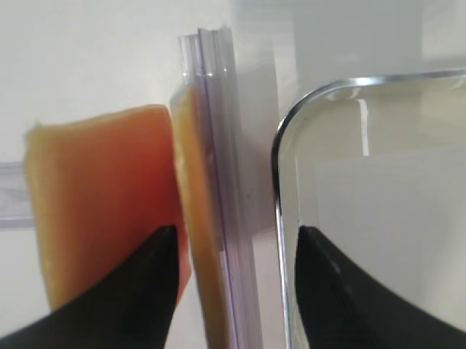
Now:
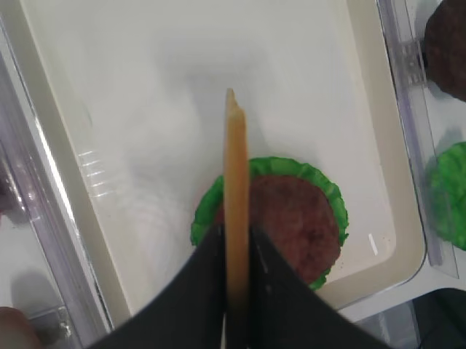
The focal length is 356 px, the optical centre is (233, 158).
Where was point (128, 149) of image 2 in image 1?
out of view
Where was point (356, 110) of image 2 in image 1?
out of view
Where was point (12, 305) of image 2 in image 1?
out of view
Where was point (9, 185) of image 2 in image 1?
out of view
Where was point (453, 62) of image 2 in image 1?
out of view
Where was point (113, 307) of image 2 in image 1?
out of view
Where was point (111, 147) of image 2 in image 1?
out of view
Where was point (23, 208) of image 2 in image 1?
out of view
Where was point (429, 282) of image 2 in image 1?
out of view
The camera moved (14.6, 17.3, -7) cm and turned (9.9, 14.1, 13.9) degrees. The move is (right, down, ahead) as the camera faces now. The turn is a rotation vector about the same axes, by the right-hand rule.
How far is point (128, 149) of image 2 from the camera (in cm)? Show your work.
Same point in image 1: out of view, so can't triangulate
Depth: about 26.3 cm
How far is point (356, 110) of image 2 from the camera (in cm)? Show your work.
Same point in image 1: out of view, so can't triangulate
Depth: about 29.4 cm
